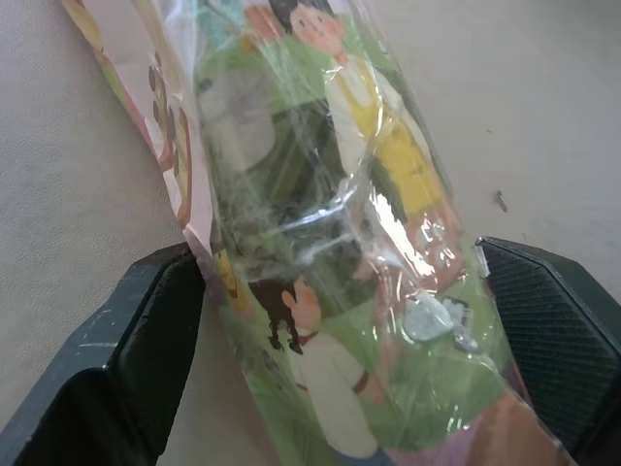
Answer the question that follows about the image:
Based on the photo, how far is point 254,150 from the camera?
0.065m

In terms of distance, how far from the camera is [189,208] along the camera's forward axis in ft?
0.265

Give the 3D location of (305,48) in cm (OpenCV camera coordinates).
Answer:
(-0.1, -3.3, 6.7)

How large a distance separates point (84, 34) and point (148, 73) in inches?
1.38

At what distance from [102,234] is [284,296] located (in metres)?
0.062

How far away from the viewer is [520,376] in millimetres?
73

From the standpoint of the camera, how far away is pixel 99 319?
63 mm

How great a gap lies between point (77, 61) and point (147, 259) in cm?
7.5

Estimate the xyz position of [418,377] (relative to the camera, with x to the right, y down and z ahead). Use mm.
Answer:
(17, 23, 61)

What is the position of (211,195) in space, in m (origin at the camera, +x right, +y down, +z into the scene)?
(-0.018, -0.007, 0.070)

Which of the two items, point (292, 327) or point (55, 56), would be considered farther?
point (55, 56)

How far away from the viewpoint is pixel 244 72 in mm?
65

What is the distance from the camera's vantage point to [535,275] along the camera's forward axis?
0.240ft

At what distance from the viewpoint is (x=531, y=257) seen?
76 mm

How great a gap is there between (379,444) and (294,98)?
2.34 inches

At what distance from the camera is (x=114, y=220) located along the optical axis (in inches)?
4.01

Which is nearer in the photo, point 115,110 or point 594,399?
point 594,399

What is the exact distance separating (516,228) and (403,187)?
0.065 meters

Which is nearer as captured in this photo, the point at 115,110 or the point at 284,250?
the point at 284,250

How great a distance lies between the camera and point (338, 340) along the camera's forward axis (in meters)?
0.063
